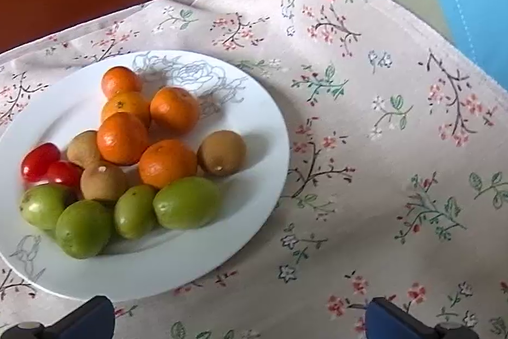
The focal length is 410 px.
1. If the left arm grips the green fruit @ column 188, row 204 across its width and the right arm grips the white plate @ column 163, row 261 the same way, which arm's gripper is open narrower, right arm or left arm?
Left arm.
2. If held right in front of the wrist camera, which would block more of the view, the green fruit @ column 188, row 204 or the white plate @ column 163, row 261?
The white plate.
